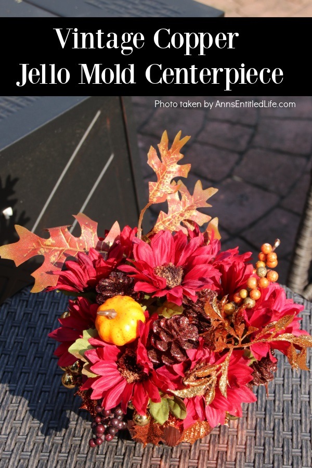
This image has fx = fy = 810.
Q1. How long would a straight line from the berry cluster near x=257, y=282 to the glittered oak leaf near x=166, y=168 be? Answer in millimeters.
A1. 166 mm

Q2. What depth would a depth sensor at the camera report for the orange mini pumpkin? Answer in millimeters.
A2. 775 mm

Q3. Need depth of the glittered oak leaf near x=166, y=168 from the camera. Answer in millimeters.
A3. 891 mm

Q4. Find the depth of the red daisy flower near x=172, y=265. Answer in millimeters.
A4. 821 mm

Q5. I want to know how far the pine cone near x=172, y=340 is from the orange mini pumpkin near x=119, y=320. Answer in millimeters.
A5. 57 mm

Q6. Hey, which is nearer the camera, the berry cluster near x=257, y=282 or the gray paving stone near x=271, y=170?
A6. The berry cluster

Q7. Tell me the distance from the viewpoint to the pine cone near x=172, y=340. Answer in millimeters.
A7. 788 mm

